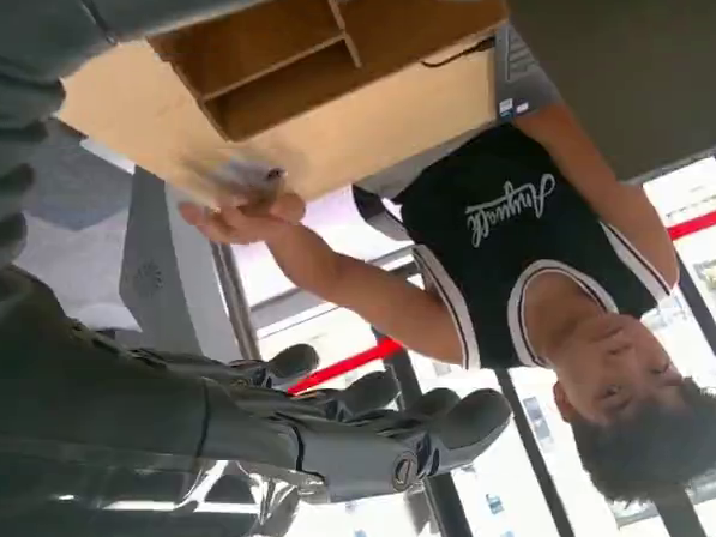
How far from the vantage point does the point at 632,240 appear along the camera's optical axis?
757 millimetres

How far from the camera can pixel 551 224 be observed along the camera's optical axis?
791 millimetres

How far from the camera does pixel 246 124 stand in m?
0.330

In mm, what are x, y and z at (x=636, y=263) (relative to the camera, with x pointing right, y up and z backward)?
(416, 8, -758)

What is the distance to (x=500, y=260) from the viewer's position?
81.2cm

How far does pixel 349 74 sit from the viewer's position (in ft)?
1.051

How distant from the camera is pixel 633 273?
2.499 feet

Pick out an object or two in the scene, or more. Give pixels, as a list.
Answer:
- blurred pale card (240,178)

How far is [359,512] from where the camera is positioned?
3.136 m

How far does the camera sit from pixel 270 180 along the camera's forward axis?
69.0 centimetres

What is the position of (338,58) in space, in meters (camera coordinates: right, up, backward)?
(-0.012, 0.132, -0.325)

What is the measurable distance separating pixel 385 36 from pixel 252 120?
0.098 metres
